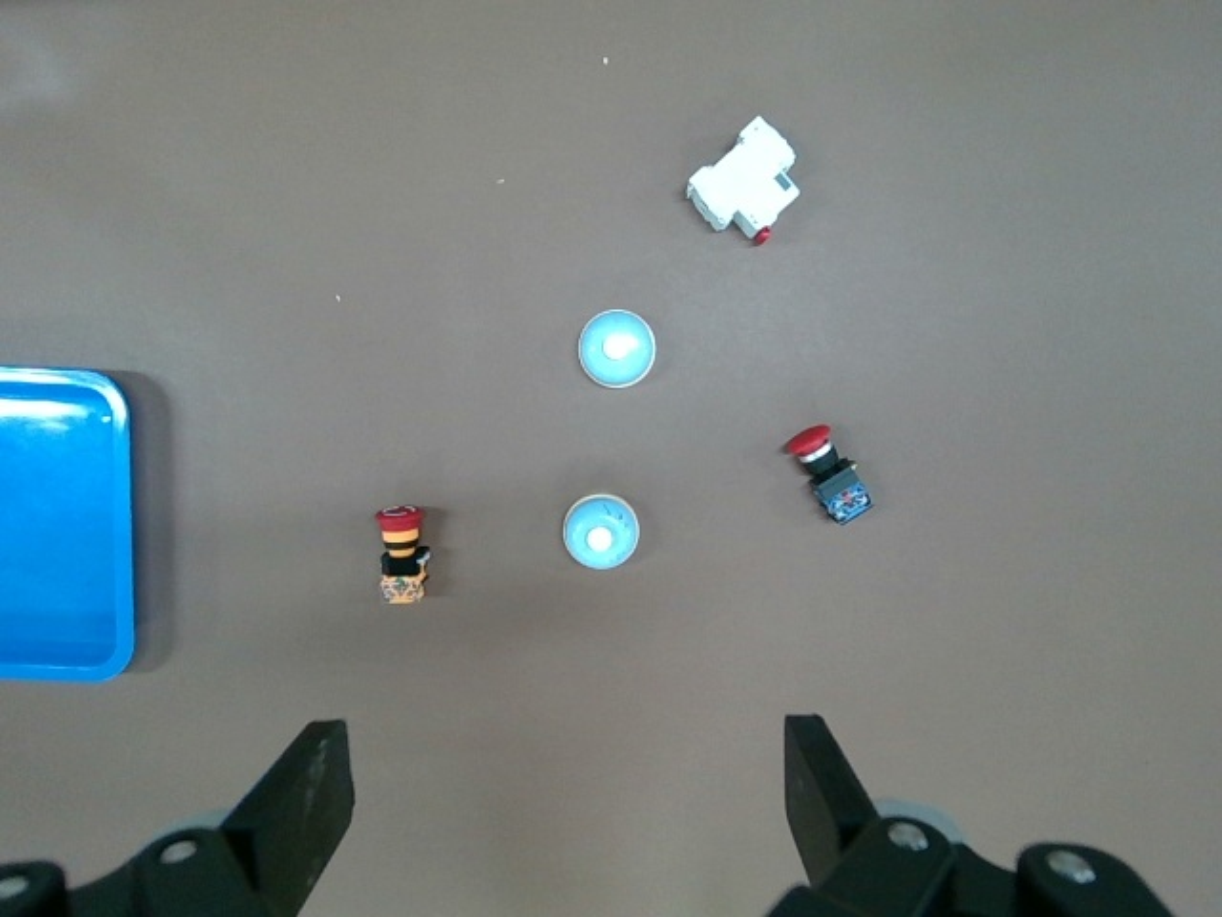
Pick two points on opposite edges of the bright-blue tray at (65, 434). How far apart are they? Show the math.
Physical size ≈ 26.0 cm
Opposite edges: (67, 371), (67, 679)
Apparent size = 679 - 371 = 308 px
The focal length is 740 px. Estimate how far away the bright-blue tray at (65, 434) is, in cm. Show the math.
Distance from the camera = focal length · physical size / apparent size = 740 · 26.0 / 308 = 62.5 cm
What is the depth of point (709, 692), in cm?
64.5
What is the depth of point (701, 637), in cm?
64.1
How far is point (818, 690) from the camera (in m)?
0.64
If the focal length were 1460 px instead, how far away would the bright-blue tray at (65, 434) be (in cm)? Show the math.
Distance from the camera = focal length · physical size / apparent size = 1460 · 26.0 / 308 = 123.2 cm
